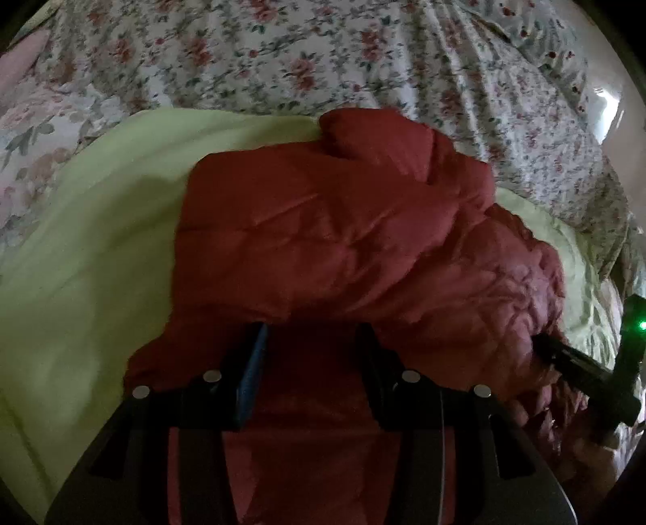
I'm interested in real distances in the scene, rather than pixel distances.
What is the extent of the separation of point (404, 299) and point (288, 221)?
75 millimetres

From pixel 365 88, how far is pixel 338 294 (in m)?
0.302

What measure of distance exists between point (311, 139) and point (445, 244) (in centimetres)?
21.0

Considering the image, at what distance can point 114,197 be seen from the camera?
197 mm

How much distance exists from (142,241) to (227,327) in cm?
14.7

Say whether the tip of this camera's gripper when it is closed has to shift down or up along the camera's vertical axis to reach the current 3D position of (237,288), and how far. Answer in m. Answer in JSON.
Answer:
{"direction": "up", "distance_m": 0.023}

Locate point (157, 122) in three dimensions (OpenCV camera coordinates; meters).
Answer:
(-0.208, -0.191, 0.248)

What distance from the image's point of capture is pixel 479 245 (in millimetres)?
141

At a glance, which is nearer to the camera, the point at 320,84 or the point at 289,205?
the point at 289,205

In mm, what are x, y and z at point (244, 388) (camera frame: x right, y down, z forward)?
(-22, 41, 73)

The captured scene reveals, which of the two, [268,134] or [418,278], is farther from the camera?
[268,134]

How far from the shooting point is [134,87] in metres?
0.232

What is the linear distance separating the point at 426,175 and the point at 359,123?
0.309 ft

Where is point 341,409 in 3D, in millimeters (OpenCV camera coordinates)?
(13, 64, 96)

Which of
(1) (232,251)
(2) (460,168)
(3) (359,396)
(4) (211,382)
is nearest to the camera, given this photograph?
(4) (211,382)

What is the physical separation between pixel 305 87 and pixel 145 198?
242 millimetres

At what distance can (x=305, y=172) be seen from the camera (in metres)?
0.149

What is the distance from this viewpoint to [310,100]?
288 mm

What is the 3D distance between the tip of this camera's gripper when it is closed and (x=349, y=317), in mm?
23

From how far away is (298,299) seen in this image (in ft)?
0.391

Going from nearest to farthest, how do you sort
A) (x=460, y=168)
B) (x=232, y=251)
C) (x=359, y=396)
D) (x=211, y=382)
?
(x=211, y=382)
(x=359, y=396)
(x=232, y=251)
(x=460, y=168)

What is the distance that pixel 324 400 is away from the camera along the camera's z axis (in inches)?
3.85

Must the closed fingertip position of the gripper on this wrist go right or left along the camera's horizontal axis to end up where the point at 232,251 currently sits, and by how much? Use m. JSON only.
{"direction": "left", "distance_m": 0.040}

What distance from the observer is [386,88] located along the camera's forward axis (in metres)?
0.269

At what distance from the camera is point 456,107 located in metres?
0.274

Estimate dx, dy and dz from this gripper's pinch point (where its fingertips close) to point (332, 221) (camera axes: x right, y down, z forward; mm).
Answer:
(11, -58, 2)
